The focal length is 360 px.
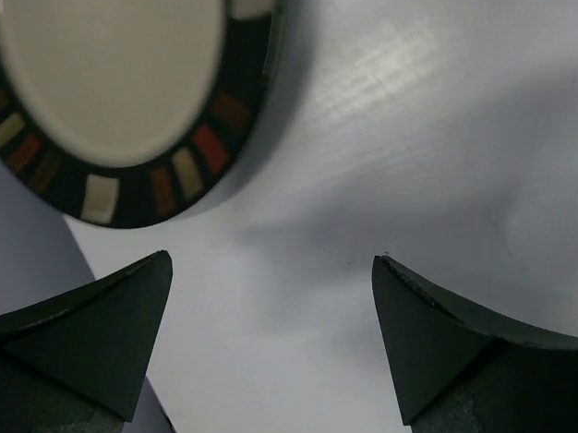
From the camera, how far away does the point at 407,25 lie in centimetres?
13.5

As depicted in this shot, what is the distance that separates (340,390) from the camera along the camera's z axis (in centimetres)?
19.7

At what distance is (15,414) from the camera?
0.067 m

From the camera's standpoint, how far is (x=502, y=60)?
12.7cm

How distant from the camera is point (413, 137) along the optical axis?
0.146 m

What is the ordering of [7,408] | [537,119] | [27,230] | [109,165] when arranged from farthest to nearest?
[27,230] > [109,165] > [537,119] > [7,408]

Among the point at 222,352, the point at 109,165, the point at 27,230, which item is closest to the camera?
the point at 109,165

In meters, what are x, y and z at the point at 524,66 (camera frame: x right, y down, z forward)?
(0.082, -0.052, 0.125)

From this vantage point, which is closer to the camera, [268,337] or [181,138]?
[181,138]

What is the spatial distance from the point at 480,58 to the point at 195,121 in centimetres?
12.0

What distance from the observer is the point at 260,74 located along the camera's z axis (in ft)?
0.473

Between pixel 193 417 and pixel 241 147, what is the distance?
0.209 meters

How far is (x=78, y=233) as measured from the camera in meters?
0.248

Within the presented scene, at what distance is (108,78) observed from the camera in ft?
0.633

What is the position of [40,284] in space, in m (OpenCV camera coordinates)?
(-0.187, 0.052, 0.267)

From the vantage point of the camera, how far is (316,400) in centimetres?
20.6

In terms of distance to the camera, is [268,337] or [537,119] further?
[268,337]

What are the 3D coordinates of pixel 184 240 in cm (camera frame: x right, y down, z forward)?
(-6.1, 1.4, 21.1)

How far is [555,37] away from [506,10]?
0.018 meters

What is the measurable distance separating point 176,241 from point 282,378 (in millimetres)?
102

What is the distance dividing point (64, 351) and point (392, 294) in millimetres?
98

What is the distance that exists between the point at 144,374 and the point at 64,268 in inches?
7.97

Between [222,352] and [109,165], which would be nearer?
[109,165]
